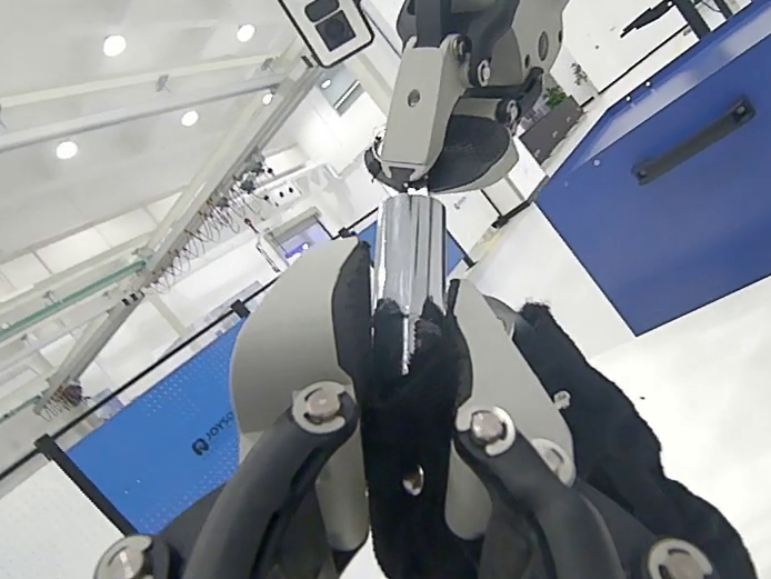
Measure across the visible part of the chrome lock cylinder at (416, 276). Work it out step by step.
Actual span ≈ 1.6 cm
Edge pixels: (378, 276), (446, 276)
Apparent span = 446 - 378 = 68 px
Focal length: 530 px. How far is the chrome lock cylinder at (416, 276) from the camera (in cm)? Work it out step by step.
Depth = focal length × actual span / apparent span = 530 × 1.6 / 68 = 12.5 cm
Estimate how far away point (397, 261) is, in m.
0.13
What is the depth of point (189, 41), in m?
5.25
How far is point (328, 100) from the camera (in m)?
6.86
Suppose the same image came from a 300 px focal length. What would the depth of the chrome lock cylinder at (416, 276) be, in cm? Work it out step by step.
Depth = focal length × actual span / apparent span = 300 × 1.6 / 68 = 7.1 cm
